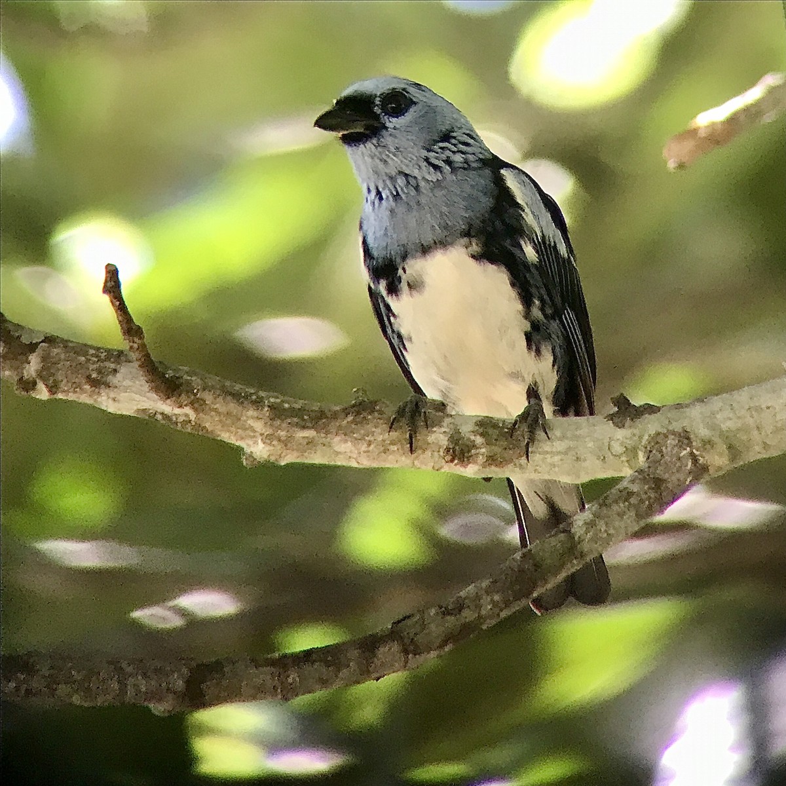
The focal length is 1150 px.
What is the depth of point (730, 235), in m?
0.26
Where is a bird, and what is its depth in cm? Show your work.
Position in the image: (471, 287)
Endpoints: (385, 75), (605, 598)
Size in the image = sqrt((605 - 385)^2 + (598 - 75)^2) = 567 px
Actual size: about 13.2 cm
Depth = focal length * actual size / size in the image = 1150 * 13.2 / 567 = 26.8 cm
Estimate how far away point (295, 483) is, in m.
0.26
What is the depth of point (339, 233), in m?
0.27
